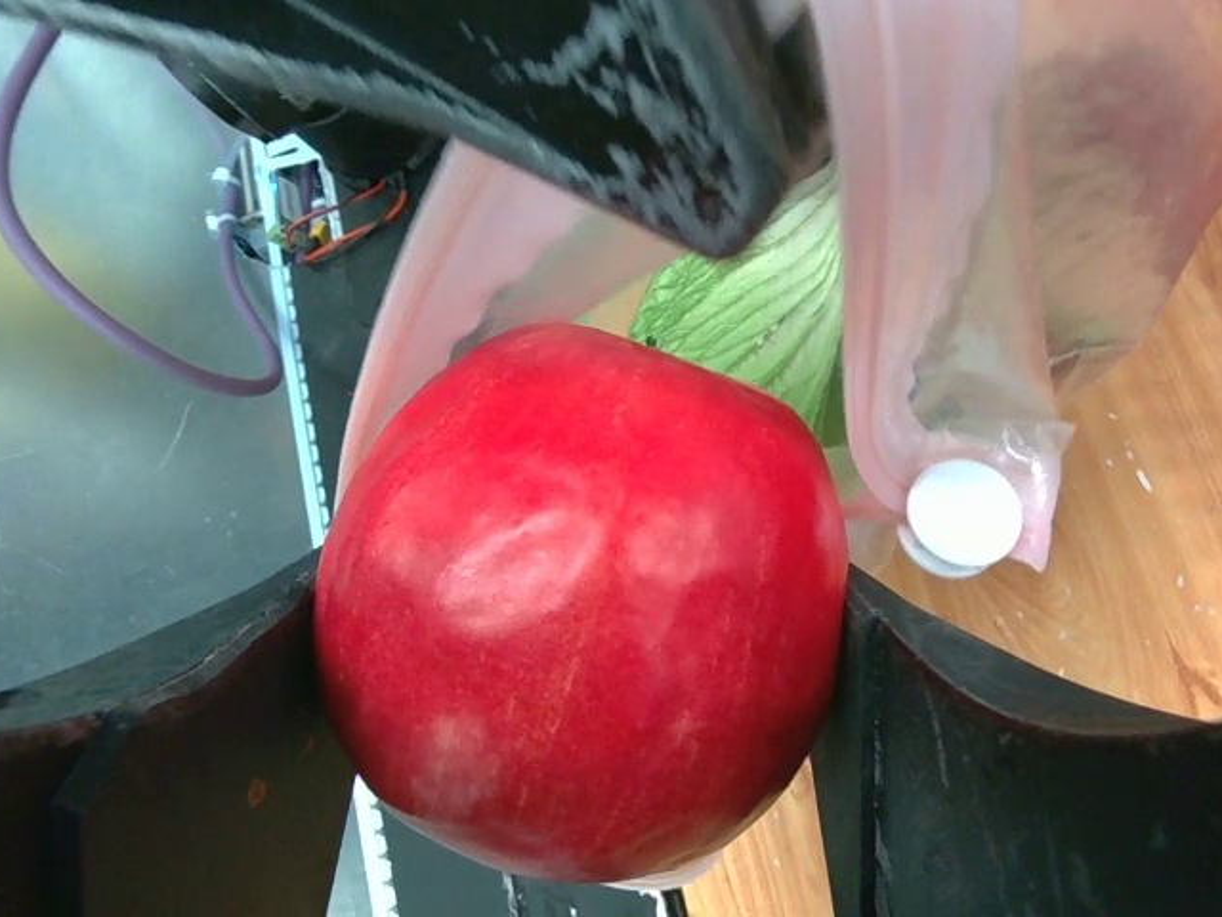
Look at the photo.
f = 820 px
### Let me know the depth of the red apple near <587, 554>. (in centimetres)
9 cm.

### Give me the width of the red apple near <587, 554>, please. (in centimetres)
7 cm.

